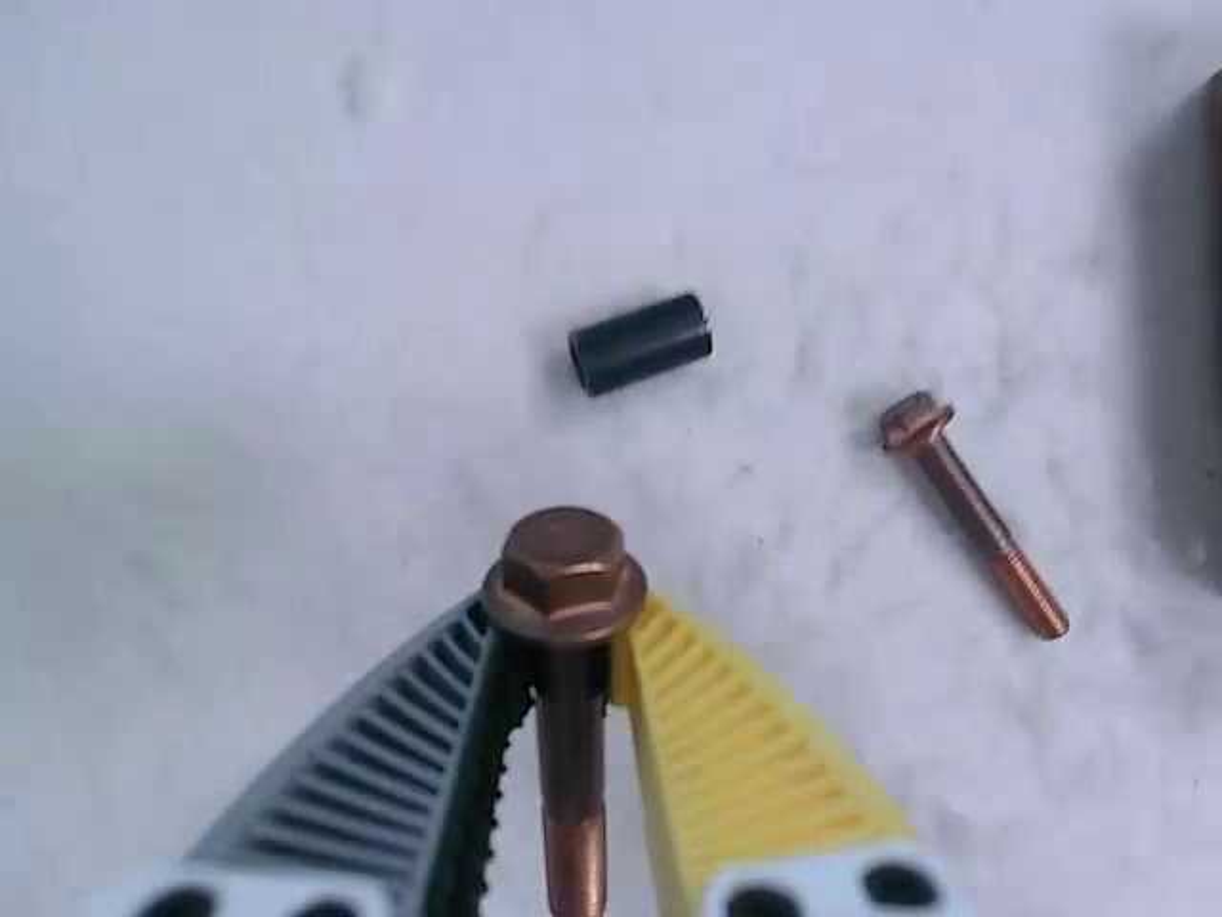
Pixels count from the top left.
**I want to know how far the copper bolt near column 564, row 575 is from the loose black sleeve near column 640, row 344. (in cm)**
approximately 11.7 cm

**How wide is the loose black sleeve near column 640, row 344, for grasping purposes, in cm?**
approximately 1.7 cm

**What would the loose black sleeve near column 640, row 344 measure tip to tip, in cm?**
approximately 3.5 cm

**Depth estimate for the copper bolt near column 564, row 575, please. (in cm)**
approximately 10.8 cm

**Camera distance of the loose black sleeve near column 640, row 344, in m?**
approximately 0.216 m

